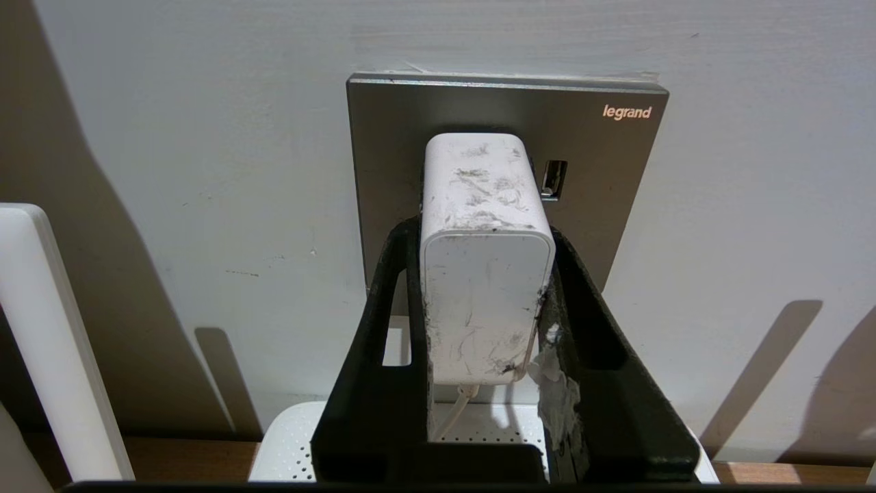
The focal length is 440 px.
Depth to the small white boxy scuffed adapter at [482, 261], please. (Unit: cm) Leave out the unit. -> 10.3
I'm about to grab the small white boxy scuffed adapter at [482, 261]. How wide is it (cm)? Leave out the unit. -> 3.1
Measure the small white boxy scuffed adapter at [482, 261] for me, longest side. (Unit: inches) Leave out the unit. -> 2.8
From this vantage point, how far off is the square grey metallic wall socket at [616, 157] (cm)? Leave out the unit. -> 13.2
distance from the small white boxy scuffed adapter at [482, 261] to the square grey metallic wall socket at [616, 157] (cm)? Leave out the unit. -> 6.0
